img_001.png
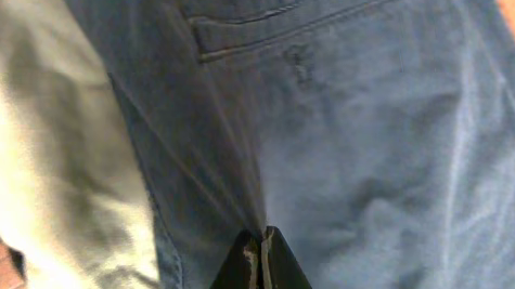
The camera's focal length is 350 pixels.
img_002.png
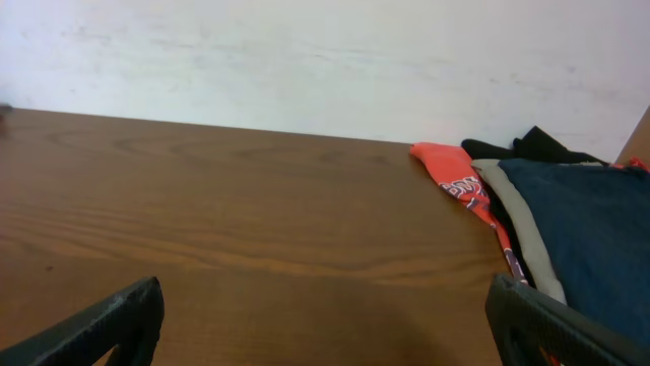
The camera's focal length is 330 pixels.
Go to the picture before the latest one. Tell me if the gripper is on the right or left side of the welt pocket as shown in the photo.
right
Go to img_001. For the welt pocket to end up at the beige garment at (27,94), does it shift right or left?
left
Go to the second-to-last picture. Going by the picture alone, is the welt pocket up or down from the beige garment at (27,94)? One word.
up
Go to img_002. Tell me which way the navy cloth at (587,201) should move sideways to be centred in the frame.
left
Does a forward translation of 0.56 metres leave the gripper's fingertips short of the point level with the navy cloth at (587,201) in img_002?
No.
